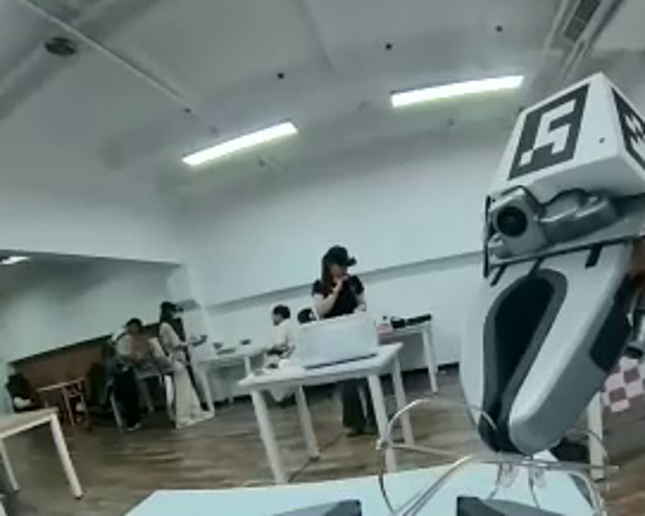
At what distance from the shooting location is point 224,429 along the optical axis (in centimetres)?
340.0

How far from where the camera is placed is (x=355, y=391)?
2.76m

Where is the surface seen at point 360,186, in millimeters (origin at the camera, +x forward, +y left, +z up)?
(4539, -459, 902)

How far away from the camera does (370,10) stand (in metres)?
2.85

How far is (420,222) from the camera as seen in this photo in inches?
169.03

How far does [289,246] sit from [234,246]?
0.76 metres

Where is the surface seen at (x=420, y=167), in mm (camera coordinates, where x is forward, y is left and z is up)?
(4374, -1173, 1153)

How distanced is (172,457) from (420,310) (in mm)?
3056

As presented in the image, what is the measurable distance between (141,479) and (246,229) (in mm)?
3203

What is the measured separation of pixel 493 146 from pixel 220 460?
4524mm

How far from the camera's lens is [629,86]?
9.211 ft

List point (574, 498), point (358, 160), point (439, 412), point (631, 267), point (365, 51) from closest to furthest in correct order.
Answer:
point (631, 267) → point (574, 498) → point (439, 412) → point (365, 51) → point (358, 160)

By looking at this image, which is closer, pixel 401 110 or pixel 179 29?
pixel 179 29

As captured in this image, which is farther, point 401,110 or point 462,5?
point 401,110

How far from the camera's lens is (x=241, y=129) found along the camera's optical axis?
4180 millimetres

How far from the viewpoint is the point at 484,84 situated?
10.239 ft

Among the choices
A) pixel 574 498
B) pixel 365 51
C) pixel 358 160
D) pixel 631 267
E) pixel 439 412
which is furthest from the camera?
pixel 358 160

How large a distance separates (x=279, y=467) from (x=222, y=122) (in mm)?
3514

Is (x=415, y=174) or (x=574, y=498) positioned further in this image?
(x=415, y=174)

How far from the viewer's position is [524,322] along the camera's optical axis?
0.534ft

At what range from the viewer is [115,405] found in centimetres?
409.0

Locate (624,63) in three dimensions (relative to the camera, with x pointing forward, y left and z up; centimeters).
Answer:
(279.2, -296.0, 223.4)

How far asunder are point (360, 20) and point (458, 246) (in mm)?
2626
